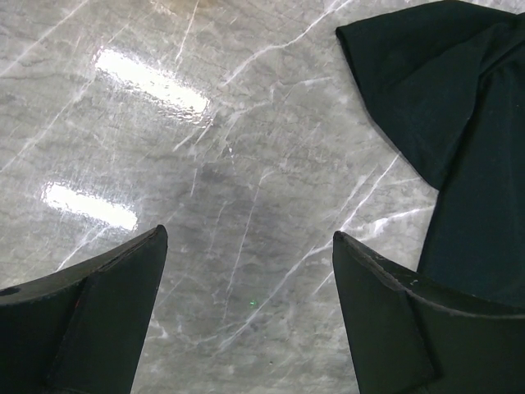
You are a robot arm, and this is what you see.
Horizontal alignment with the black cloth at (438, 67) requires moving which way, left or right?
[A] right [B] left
A

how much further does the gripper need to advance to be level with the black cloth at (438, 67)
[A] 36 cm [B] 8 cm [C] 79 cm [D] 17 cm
D

